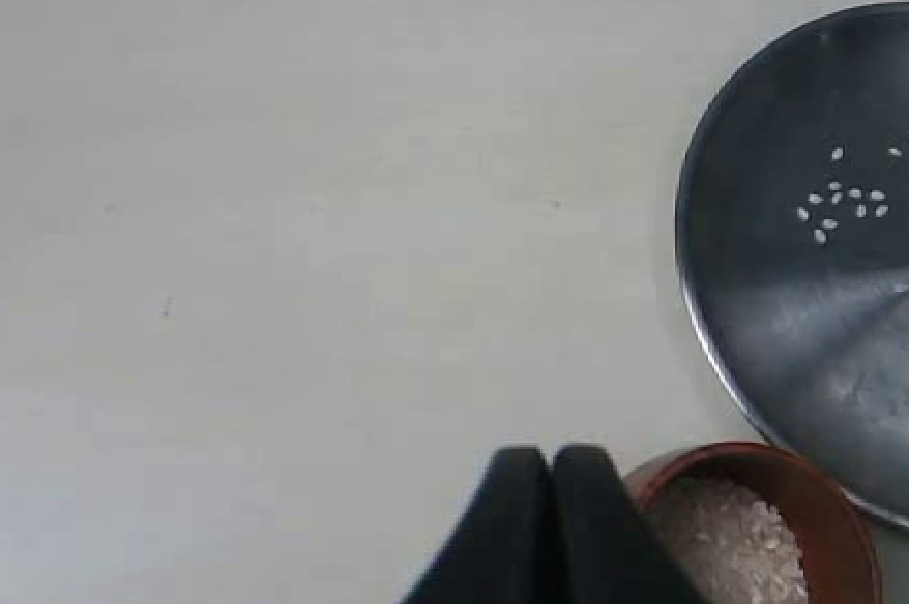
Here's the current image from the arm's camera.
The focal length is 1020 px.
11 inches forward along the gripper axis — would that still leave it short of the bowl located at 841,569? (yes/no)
No

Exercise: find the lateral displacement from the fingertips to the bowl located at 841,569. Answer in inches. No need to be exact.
The lateral shift required before the jaws line up with the bowl located at 841,569 is 3 inches right.

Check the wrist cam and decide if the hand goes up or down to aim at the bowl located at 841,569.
In the camera picture, the vertical way to aim at the bowl located at 841,569 is down.

